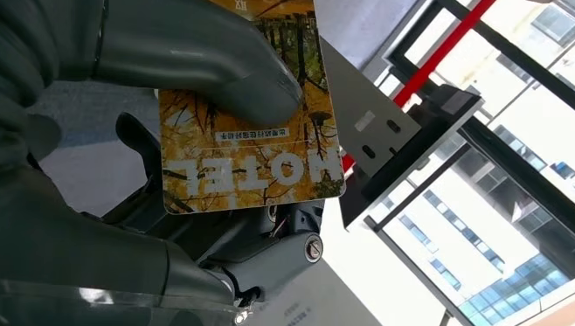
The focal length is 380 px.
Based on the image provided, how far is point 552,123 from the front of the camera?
302.2 centimetres

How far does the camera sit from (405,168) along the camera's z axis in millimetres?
1026

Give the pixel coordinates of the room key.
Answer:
(250,90)

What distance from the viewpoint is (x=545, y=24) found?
292.2 cm

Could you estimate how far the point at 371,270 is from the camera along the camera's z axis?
3378 millimetres

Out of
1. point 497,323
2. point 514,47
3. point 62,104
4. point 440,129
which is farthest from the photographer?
point 497,323

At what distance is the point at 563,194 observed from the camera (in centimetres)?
298.6

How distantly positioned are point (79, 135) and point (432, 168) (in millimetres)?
3134

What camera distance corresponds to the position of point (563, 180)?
301.8cm

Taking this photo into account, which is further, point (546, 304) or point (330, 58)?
point (546, 304)

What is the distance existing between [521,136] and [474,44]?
87.2 centimetres

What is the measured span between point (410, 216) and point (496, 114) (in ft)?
4.19

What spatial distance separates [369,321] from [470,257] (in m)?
1.38

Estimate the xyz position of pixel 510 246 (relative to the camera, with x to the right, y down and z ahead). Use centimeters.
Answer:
(204.9, 77.0, 345.2)

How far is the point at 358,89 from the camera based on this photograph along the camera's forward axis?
3.665 ft

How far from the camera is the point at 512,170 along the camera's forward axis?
311.6cm

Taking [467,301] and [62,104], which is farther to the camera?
[467,301]

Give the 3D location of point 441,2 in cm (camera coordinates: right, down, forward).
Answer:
(124.9, -130.6, 304.9)
